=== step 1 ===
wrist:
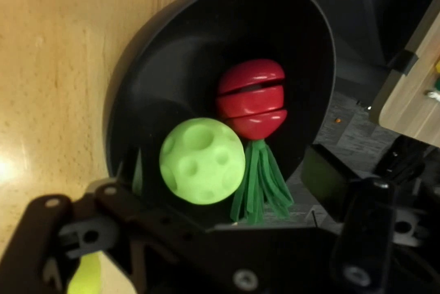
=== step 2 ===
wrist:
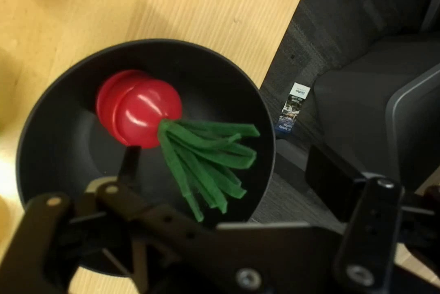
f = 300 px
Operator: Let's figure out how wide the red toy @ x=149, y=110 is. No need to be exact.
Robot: 5 cm
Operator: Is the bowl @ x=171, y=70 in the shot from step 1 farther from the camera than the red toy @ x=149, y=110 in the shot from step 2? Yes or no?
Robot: yes
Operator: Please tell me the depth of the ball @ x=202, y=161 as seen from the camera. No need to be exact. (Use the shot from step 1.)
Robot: 20 cm
